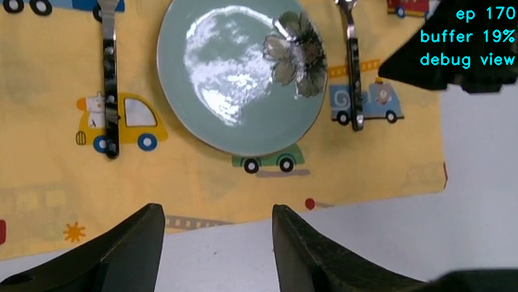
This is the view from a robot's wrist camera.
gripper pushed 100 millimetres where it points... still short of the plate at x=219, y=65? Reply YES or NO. YES
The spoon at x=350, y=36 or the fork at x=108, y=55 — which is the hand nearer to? the fork
